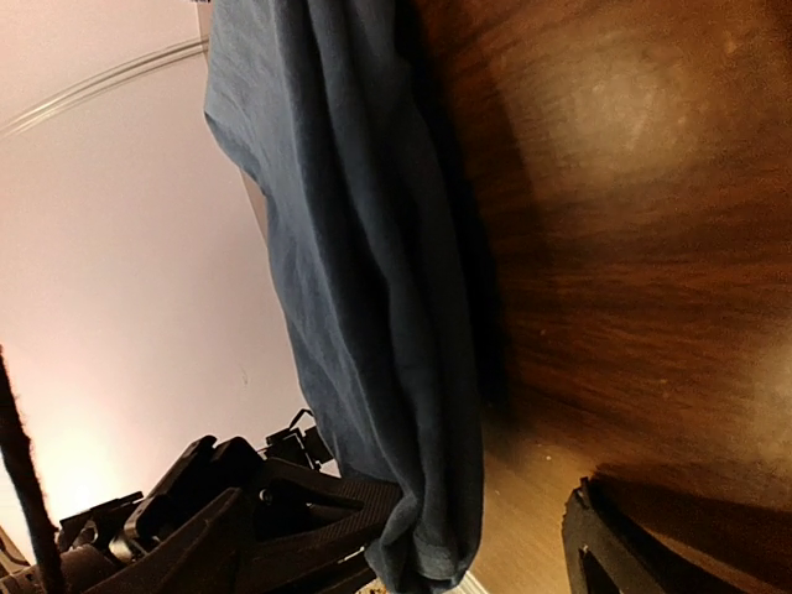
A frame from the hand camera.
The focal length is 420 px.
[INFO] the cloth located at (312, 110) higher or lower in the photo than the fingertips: Higher
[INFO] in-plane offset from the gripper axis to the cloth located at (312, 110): Left: 2.0 cm, up: 9.0 cm
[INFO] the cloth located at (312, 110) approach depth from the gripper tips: 2.5 cm
